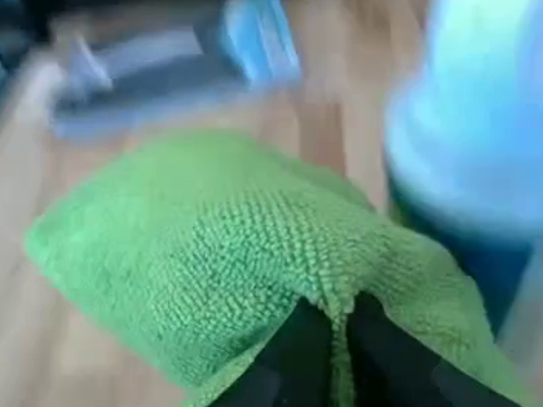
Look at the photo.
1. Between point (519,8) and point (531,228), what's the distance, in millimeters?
Roughly 49 mm in a straight line.
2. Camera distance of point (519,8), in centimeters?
Approximately 9.7 cm.
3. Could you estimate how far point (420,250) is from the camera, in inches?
Roughly 4.2 in from the viewpoint.
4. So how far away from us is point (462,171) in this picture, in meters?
0.120 m from the camera.
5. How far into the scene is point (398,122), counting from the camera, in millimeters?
Looks like 142 mm.
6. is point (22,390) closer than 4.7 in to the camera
no
